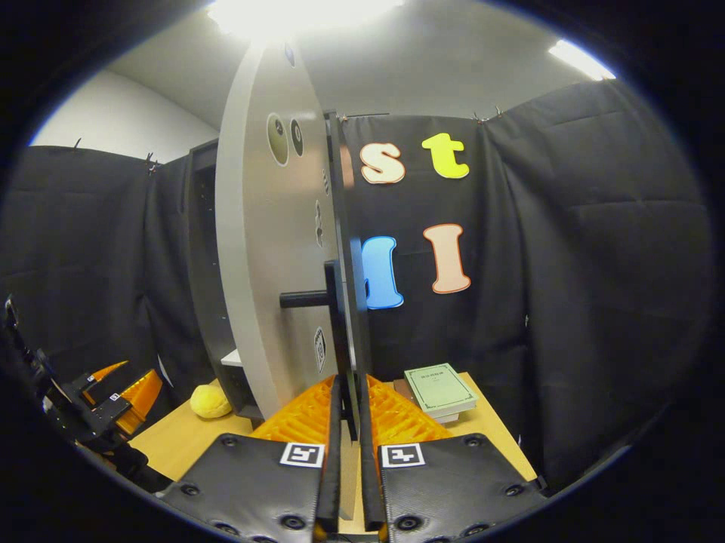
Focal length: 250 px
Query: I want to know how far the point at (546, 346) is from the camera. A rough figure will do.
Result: ~70 cm
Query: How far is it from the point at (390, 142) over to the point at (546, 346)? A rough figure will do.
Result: ~120 cm
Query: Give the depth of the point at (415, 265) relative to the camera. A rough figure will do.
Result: ~96 cm
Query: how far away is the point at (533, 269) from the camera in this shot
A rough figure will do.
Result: ~80 cm
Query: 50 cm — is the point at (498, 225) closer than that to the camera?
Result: No
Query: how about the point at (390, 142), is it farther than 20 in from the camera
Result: Yes
